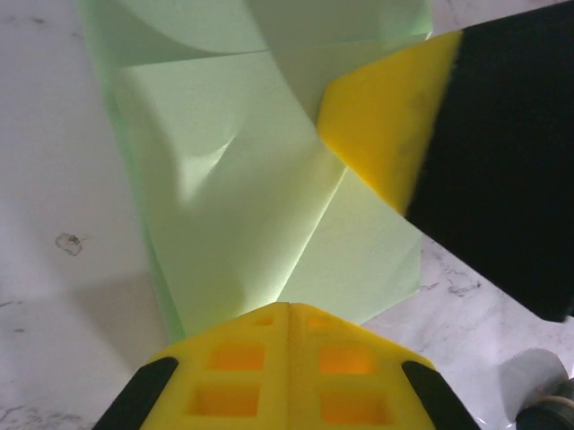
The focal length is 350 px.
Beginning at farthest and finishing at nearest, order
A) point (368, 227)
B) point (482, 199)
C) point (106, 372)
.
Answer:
1. point (368, 227)
2. point (106, 372)
3. point (482, 199)

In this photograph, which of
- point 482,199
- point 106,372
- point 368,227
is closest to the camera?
point 482,199

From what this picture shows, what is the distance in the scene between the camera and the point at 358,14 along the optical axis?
0.311 ft

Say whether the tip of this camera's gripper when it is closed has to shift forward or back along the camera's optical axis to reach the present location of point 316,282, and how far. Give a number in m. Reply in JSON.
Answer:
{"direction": "forward", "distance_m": 0.017}

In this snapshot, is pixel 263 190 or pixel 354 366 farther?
pixel 263 190

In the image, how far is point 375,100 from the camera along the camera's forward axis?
0.248 feet

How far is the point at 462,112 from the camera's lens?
2.45 inches

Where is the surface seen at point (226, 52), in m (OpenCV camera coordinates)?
(-0.013, -0.036, 0.079)

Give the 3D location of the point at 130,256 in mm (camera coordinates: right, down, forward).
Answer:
(-35, 10, 79)

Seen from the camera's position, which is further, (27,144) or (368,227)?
(368,227)

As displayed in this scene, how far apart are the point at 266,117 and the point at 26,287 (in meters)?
0.06

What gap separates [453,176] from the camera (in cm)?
6.5

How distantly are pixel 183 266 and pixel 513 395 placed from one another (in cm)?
27.0

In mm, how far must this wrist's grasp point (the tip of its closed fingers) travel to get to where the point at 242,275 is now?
18

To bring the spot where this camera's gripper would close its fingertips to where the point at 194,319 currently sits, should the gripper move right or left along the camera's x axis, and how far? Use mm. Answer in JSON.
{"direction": "left", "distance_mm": 25}

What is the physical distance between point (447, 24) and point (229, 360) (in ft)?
0.39

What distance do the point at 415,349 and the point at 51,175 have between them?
153mm

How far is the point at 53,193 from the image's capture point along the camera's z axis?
68mm

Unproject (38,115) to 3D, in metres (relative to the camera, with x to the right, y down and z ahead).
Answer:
(-0.045, -0.018, 0.064)

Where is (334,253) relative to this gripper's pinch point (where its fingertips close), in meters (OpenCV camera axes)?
(0.015, -0.017, 0.018)

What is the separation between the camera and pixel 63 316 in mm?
75

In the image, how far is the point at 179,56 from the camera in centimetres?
7.4

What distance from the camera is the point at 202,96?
0.08 meters

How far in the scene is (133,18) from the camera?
0.222 feet

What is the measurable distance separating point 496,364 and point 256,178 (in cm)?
20.8

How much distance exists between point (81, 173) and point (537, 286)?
0.09 metres

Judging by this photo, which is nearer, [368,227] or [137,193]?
[137,193]
